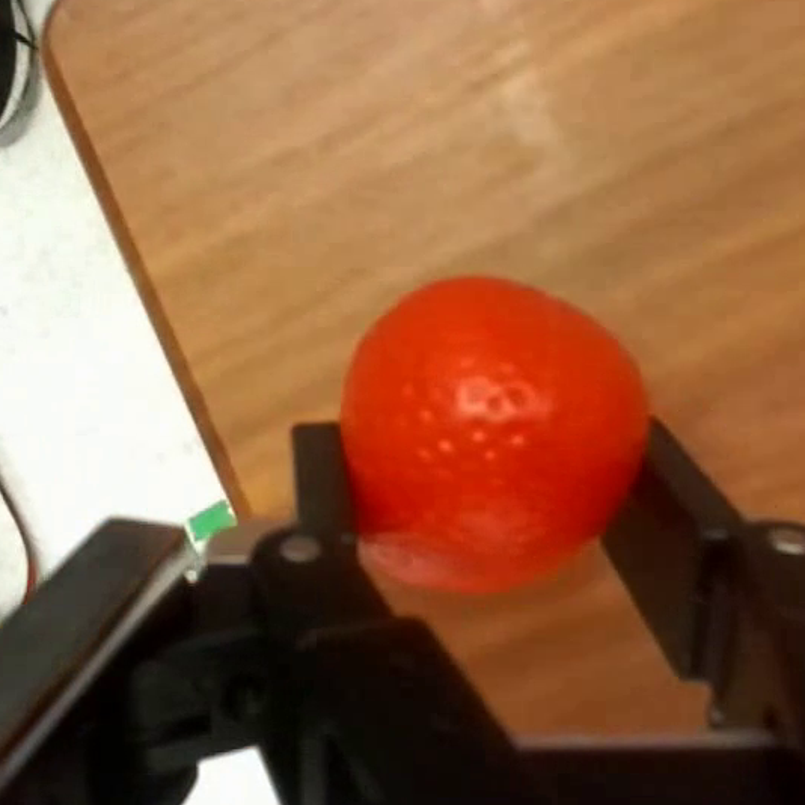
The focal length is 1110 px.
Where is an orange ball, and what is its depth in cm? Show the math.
Pixel: (496, 400)
Edge pixels: (467, 591), (515, 284)
Size in the image = sqrt((515 - 467)^2 + (591 - 284)^2) = 311 px
Real size ≈ 4.3 cm
Distance from the camera = focal length * real size / size in the image = 1110 * 4.3 / 311 = 15.3 cm
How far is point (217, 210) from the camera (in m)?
0.211
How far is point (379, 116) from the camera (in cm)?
20.3
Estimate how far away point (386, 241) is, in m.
0.204
